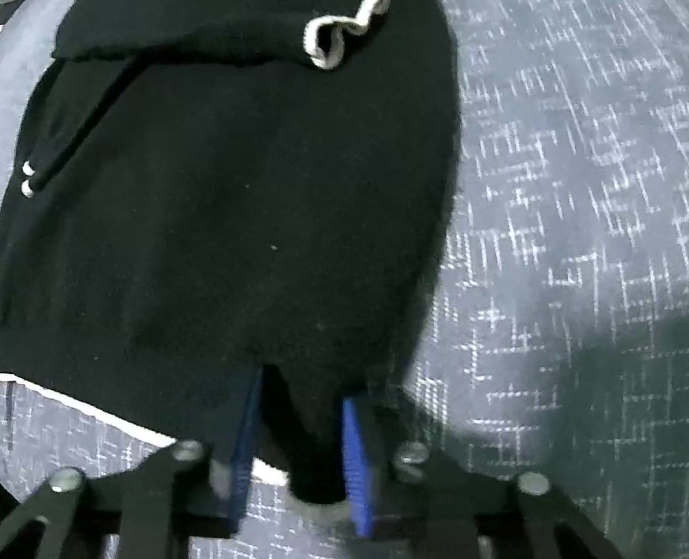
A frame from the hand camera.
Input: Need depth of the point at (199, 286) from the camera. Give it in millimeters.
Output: I'd say 161 millimeters.
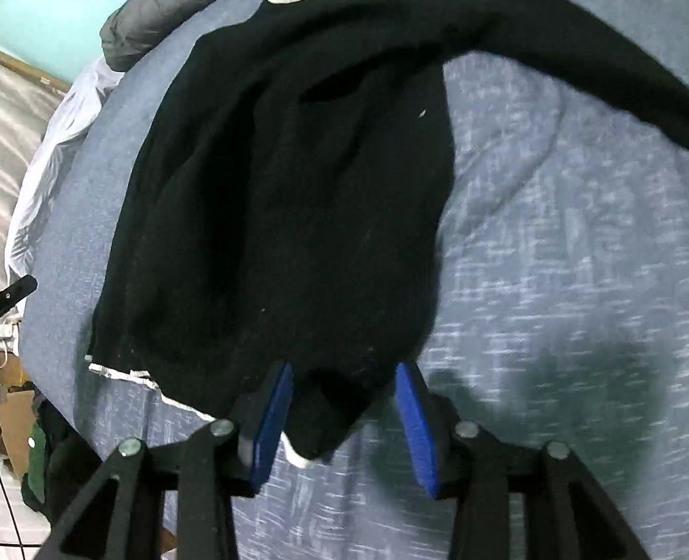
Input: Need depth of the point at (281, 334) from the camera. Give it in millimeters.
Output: I'd say 172 millimeters.
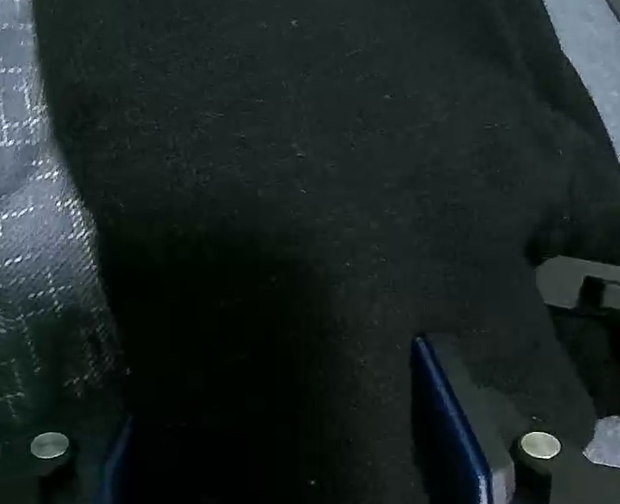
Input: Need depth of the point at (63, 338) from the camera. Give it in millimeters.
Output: I'd say 113 millimeters.
